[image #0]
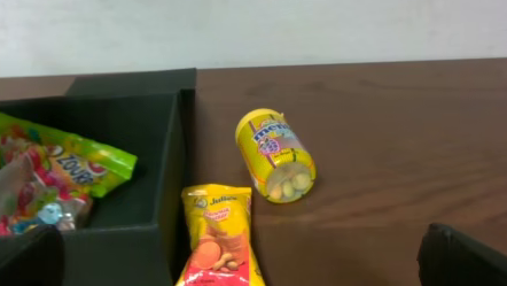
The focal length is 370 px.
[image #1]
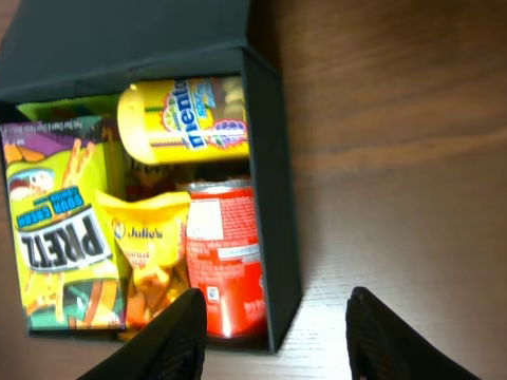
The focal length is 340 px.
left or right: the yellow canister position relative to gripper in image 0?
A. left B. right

B

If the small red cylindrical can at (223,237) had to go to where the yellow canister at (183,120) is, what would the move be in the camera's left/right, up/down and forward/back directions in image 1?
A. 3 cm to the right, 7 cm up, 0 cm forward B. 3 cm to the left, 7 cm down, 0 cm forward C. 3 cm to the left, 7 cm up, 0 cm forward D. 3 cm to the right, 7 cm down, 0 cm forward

C

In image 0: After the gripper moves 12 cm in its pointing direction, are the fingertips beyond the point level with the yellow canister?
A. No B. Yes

A

